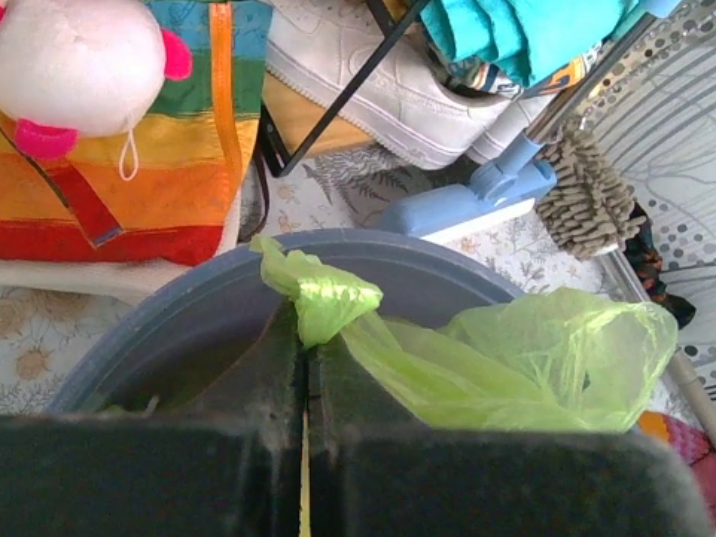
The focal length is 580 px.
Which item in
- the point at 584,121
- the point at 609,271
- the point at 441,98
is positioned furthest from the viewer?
the point at 584,121

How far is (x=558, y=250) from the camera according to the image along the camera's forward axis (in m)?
0.707

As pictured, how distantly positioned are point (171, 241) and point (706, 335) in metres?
0.695

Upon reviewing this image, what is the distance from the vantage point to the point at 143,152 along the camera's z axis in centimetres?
43.4

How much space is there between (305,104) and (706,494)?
1.965 feet

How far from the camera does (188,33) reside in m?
0.465

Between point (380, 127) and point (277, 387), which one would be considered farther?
point (380, 127)

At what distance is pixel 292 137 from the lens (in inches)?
20.60

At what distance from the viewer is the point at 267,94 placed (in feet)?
1.731

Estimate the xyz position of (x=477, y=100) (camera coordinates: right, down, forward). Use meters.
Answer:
(0.105, -0.150, 0.521)

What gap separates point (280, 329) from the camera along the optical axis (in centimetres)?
12.1

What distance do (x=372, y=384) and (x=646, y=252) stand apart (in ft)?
2.465

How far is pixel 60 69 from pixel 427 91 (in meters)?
0.300

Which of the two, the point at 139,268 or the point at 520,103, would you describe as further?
the point at 520,103

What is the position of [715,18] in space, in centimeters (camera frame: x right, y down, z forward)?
(40.6, -28.5, 67.9)

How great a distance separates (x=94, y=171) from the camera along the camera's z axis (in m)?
0.404

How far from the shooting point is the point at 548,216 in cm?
70.5
